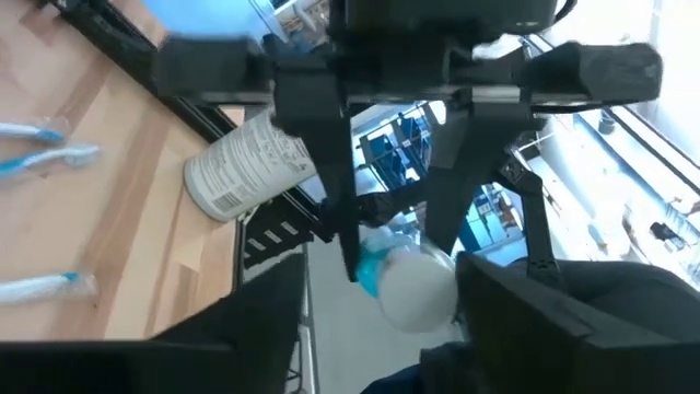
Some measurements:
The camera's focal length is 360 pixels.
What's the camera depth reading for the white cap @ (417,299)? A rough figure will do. Approximately 10 cm.
